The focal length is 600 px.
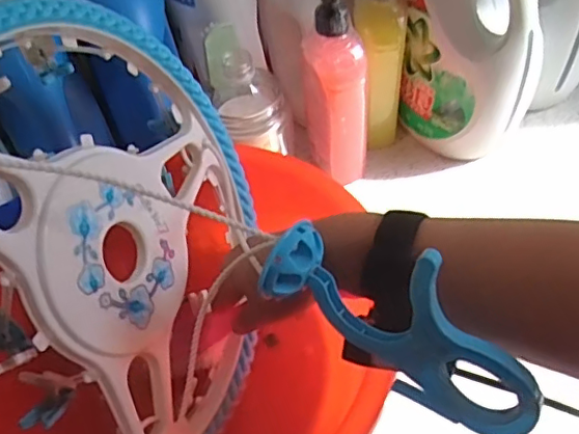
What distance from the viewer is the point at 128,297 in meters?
0.401

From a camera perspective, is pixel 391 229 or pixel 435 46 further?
pixel 435 46

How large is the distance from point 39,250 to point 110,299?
5.9 centimetres

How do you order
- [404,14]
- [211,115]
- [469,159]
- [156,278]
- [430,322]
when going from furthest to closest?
[469,159], [404,14], [211,115], [156,278], [430,322]

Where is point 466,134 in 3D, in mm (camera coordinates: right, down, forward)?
(189, -88, 638)

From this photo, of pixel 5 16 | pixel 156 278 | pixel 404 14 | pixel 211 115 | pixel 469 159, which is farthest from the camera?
pixel 469 159

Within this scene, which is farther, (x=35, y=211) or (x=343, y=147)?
(x=343, y=147)

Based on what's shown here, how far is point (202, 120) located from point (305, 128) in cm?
20.1

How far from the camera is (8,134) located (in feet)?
1.998

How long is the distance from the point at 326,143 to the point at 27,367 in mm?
358

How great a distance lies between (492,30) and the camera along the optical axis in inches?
22.09

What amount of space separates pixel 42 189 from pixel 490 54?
41.8 cm

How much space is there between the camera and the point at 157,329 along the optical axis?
1.408 feet

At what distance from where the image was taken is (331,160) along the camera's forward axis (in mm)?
640

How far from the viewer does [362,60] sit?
56.1 centimetres

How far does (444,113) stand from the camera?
0.631 meters

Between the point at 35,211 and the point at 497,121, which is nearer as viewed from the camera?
the point at 35,211

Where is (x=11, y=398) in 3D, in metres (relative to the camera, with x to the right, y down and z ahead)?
(-0.208, 0.136, 0.449)

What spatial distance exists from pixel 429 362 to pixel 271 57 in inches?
17.96

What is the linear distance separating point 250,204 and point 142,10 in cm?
20.0

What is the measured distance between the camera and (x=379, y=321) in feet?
1.224

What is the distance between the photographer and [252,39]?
623mm

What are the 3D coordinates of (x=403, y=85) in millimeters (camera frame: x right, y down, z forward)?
(126, -145, 663)
